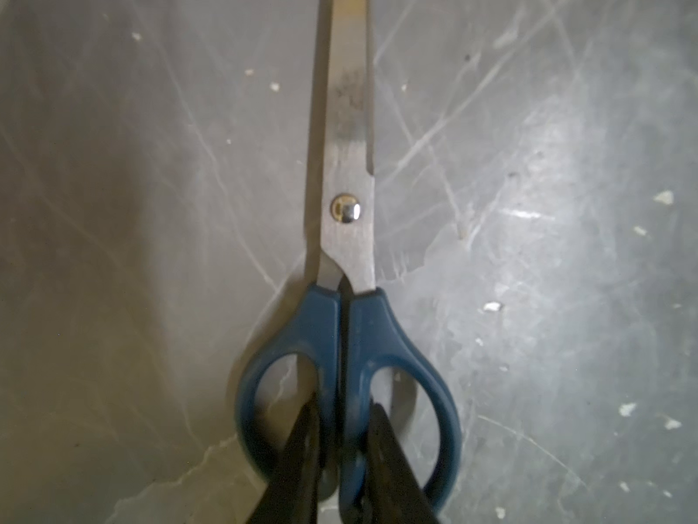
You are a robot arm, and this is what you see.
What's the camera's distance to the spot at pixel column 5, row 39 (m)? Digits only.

0.065

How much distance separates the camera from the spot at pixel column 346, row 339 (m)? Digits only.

0.084

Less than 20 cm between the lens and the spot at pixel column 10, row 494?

Yes.

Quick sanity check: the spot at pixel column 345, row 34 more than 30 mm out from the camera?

Yes.

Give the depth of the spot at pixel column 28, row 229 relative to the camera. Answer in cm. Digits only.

7.7

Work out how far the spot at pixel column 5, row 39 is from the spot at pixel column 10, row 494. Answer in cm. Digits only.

13.7

